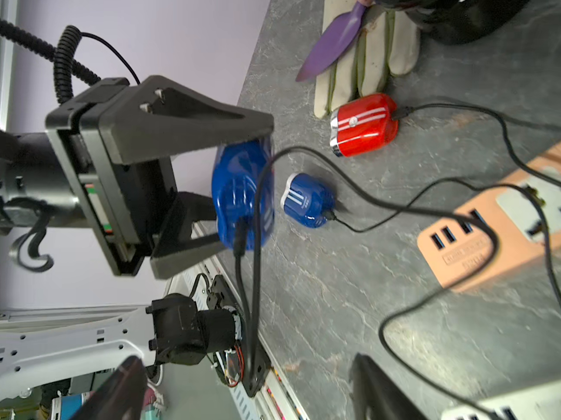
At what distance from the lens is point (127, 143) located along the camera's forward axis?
124 millimetres

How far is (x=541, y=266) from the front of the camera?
22.7cm

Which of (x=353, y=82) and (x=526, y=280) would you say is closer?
(x=526, y=280)

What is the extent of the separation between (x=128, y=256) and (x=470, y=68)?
1.017 feet

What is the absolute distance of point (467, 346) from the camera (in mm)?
252

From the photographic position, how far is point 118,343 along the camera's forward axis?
364mm

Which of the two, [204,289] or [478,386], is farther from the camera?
[204,289]

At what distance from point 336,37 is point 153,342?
0.449m

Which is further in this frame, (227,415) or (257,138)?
(227,415)

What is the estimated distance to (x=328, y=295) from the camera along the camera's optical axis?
35.8 centimetres

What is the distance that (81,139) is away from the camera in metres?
0.128

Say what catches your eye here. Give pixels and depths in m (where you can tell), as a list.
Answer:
- glove (367, 59): 0.346 m
- black cable (257, 255)
- red shaver (363, 131): 0.313 m

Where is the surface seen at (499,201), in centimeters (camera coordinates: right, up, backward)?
(14.8, 0.5, -22.2)

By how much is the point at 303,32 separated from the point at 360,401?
1.563 ft

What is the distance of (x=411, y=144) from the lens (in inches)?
12.01

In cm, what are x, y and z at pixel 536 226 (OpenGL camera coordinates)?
(15.9, -1.0, -20.7)

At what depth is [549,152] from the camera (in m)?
0.206

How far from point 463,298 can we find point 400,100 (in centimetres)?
18.5
